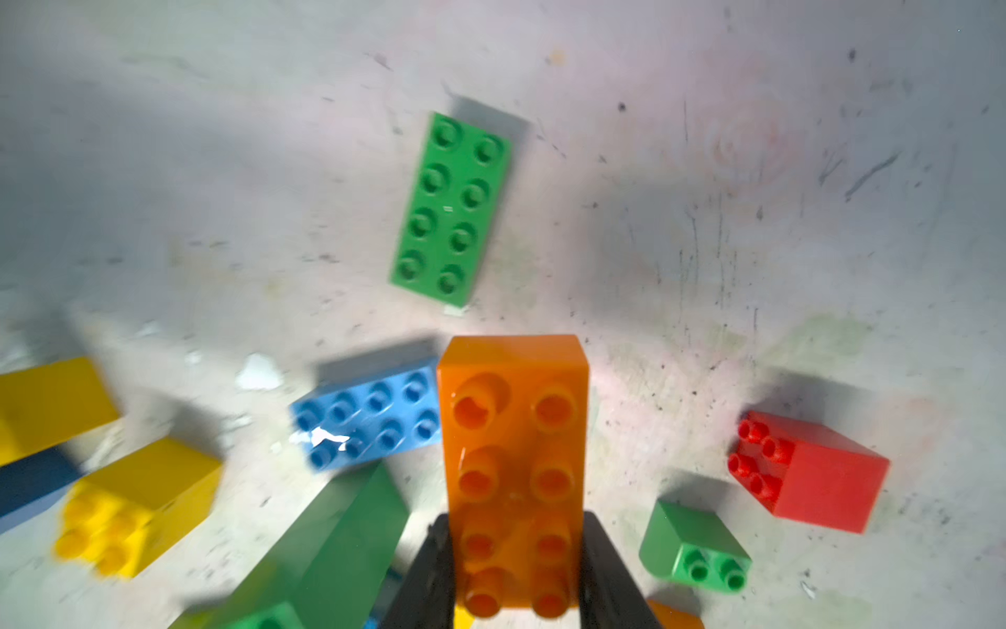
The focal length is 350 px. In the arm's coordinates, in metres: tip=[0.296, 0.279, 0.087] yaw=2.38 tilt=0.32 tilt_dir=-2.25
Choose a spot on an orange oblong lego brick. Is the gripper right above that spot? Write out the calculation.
Orange oblong lego brick: at (515, 467)
Spot straight below the gripper: (510, 528)
Gap right in the picture ≈ 0.001 m
Gap up in the picture ≈ 0.024 m
Picture right, in the arm's axes = (cos(yaw), sin(yaw)) = (cos(2.38), sin(2.38)) = (-0.724, 0.690)
Picture up, in the arm's axes = (-sin(yaw), cos(yaw)) = (-0.690, -0.724)
Move = gap right × picture right + gap up × picture up = 0.001 × (-0.724, 0.690) + 0.024 × (-0.690, -0.724) = (-0.017, -0.017) m
Goal = tip + move = (0.296, 0.279) + (-0.017, -0.017) = (0.279, 0.262) m
Distance to move = √((-0.017)² + (-0.017)²) = 0.024 m
Lined up (within 0.02 m)? 0.024 ≥ 0.02, so no
